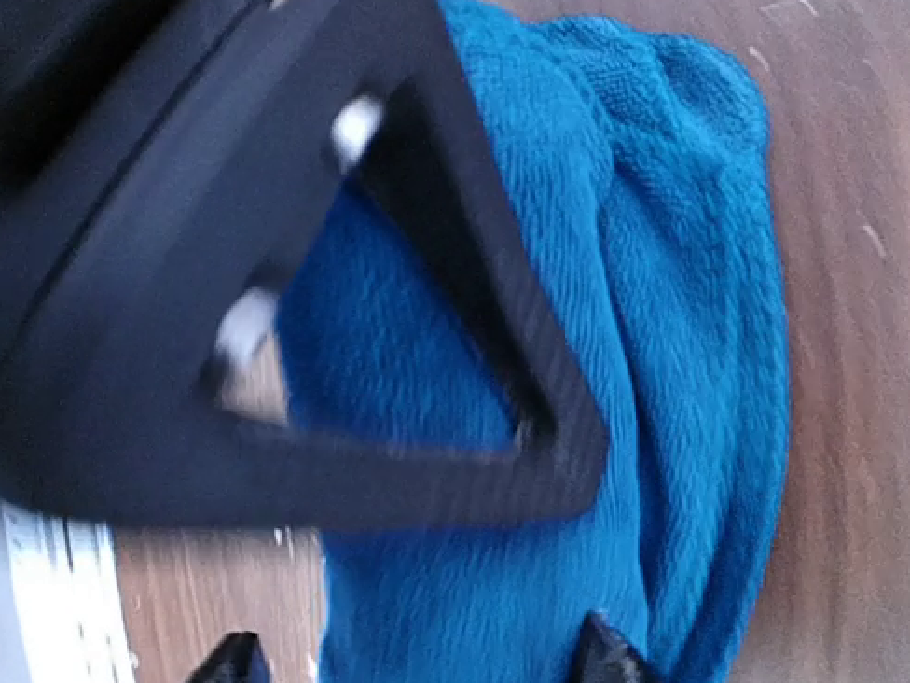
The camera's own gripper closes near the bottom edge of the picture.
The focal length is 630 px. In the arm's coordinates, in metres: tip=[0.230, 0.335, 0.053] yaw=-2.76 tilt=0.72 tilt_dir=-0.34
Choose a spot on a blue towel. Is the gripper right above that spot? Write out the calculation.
Blue towel: pixel (631, 135)
Spot straight below the gripper: (420, 665)
Gap right in the picture ≈ 0.028 m
Gap up in the picture ≈ 0.087 m
Picture right, in the arm's axes = (cos(yaw), sin(yaw)) = (cos(-2.76), sin(-2.76)) = (-0.928, -0.372)
Picture up, in the arm's axes = (-sin(yaw), cos(yaw)) = (0.372, -0.928)
Move = gap right × picture right + gap up × picture up = 0.028 × (-0.928, -0.372) + 0.087 × (0.372, -0.928) = (0.006, -0.091) m
Goal = tip + move = (0.230, 0.335) + (0.006, -0.091) = (0.236, 0.244) m
Distance to move = √(0.006² + (-0.091)²) = 0.091 m
Lined up (within 0.02 m)? 0.091 ≥ 0.02, so no
